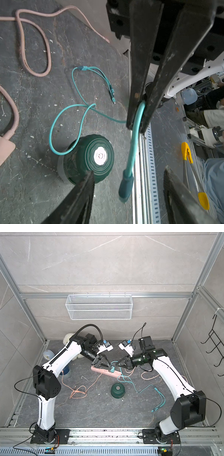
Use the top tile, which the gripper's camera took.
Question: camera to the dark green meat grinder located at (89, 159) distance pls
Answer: about 21.2 cm

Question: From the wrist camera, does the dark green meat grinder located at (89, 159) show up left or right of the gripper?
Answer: left

